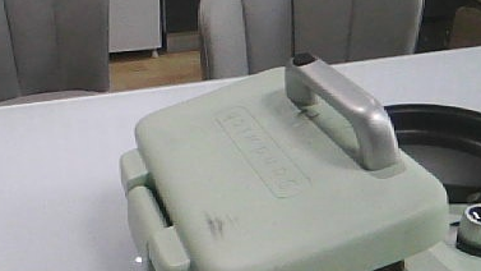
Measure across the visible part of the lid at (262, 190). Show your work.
Physical size ≈ 20.0 cm
Endpoints: (134, 238), (395, 142)
Size in pixels = √((395 − 134)² + (238 − 142)²) = 278 px
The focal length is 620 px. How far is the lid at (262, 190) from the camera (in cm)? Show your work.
Distance from the camera = focal length × physical size ÷ size in pixels = 620 × 20.0 ÷ 278 = 44.6 cm
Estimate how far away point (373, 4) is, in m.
1.336
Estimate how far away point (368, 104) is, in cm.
41.5
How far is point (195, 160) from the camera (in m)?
0.487
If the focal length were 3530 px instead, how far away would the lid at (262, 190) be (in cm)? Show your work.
Distance from the camera = focal length × physical size ÷ size in pixels = 3530 × 20.0 ÷ 278 = 254.0 cm
